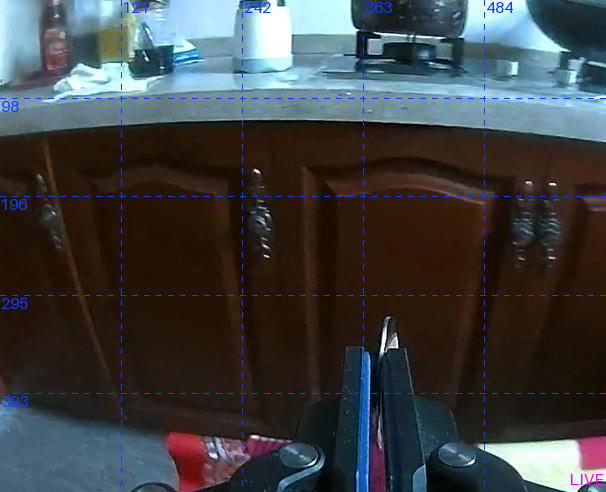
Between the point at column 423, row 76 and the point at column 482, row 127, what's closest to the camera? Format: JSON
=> {"value": "point at column 482, row 127"}
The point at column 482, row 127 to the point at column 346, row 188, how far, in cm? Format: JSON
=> {"value_cm": 21}
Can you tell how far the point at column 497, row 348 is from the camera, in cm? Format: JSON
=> {"value_cm": 78}
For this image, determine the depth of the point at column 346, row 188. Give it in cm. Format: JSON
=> {"value_cm": 68}
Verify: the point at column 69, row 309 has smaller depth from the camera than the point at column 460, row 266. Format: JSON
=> {"value": false}
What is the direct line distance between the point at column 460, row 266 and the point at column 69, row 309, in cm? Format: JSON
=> {"value_cm": 74}
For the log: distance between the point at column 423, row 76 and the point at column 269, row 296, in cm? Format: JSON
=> {"value_cm": 43}
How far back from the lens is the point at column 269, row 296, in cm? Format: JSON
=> {"value_cm": 79}
